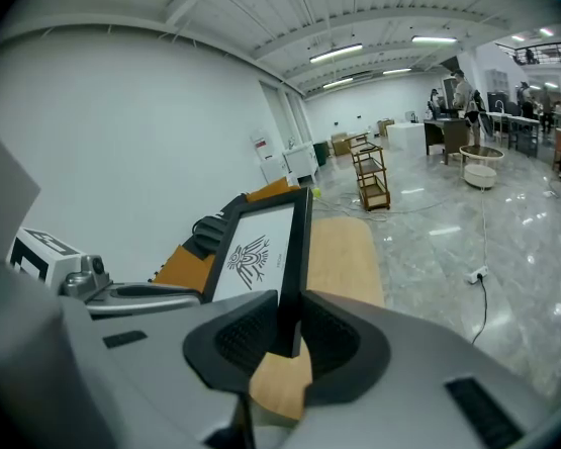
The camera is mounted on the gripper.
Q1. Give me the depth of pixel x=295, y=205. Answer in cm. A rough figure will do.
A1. 15 cm.

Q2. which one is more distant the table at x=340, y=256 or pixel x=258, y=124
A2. Pixel x=258, y=124.

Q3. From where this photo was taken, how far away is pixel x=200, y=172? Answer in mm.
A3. 1286 mm.

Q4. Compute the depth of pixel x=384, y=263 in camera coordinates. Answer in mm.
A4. 997 mm.

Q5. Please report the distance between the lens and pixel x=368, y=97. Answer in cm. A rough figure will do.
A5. 381 cm.

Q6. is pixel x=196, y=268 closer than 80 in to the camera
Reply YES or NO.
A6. YES.

